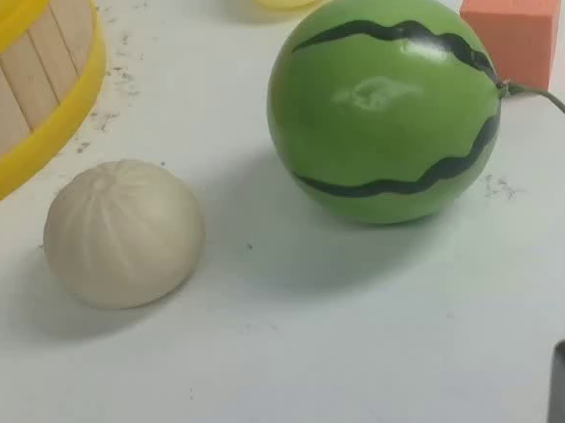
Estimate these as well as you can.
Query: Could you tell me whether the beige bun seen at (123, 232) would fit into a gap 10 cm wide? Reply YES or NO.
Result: YES.
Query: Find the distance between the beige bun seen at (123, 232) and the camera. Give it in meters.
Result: From where the picture was taken, the beige bun seen at (123, 232) is about 0.271 m away.
